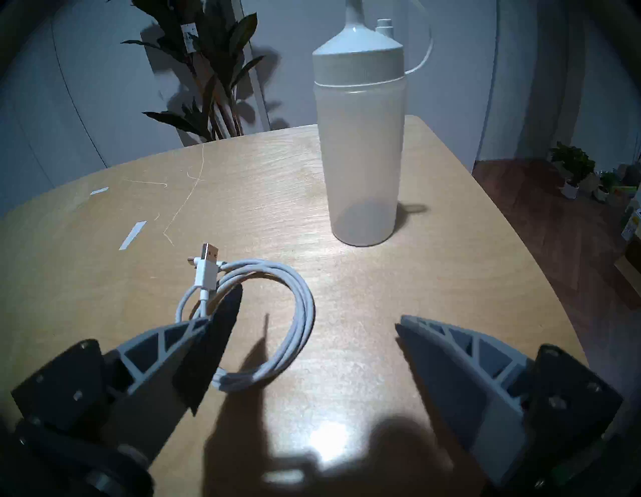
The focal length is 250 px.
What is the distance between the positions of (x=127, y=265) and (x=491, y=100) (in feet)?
6.58

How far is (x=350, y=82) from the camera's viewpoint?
0.11 m

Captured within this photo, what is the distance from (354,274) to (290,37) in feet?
5.04

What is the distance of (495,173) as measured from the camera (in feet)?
5.01

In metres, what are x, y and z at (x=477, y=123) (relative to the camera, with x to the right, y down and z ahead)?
(0.951, -0.744, 1.301)

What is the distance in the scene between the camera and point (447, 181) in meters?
0.23

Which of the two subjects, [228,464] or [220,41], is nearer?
[228,464]

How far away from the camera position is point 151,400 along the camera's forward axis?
61 millimetres

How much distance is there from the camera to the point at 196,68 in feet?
3.33

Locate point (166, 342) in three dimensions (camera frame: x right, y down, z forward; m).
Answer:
(-0.052, 0.032, 0.078)

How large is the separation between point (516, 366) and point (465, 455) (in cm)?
6.5

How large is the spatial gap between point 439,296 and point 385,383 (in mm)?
63

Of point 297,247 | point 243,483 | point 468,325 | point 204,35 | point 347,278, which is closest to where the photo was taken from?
point 243,483

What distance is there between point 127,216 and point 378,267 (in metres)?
0.30

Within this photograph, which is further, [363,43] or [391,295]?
[391,295]

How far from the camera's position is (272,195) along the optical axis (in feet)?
0.83

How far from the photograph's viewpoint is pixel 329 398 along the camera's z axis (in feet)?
0.38

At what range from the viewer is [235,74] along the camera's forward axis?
3.614 feet

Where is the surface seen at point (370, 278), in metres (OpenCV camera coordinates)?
(0.036, 0.020, 0.163)

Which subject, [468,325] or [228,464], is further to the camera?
[468,325]

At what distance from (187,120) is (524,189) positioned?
6.484 feet

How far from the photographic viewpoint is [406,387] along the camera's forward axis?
0.12 meters

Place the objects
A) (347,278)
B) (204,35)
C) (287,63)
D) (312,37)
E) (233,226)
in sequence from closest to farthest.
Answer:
(347,278) < (233,226) < (204,35) < (312,37) < (287,63)
